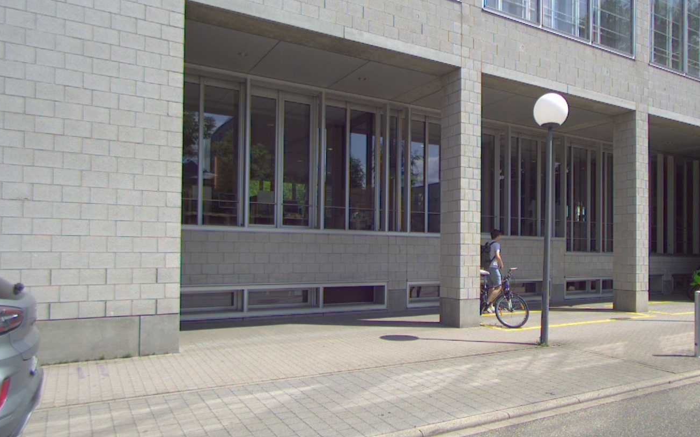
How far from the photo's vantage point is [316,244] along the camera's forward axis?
11.3 m

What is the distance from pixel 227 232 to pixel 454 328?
467 centimetres

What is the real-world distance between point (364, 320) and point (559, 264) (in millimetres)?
7363

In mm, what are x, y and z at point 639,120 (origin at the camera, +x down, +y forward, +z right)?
(-2325, 12477, 7105)

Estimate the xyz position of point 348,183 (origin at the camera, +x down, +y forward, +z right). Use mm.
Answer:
(-894, 14195, -9)

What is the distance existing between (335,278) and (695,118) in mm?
10700

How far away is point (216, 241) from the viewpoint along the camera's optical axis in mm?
10342

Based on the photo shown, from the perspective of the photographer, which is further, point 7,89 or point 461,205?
point 461,205

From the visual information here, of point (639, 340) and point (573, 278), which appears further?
point (573, 278)

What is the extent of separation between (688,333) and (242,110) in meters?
9.21

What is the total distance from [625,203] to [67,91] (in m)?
11.6

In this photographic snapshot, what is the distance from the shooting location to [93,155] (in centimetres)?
710

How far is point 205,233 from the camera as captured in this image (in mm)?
10264

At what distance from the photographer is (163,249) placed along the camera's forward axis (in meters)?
7.43

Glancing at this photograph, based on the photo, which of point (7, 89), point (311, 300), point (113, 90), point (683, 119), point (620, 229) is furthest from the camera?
point (683, 119)

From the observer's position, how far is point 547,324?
9.63 m

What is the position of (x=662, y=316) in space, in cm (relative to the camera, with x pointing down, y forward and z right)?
(201, 1073, 672)

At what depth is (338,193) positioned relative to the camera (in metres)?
14.8

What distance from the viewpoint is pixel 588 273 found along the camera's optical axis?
1527 centimetres

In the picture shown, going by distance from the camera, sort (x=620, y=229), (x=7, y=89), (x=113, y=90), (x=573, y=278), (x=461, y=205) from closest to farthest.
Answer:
(x=7, y=89), (x=113, y=90), (x=461, y=205), (x=620, y=229), (x=573, y=278)

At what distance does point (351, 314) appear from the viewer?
11.1 m

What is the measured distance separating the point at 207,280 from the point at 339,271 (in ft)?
9.00
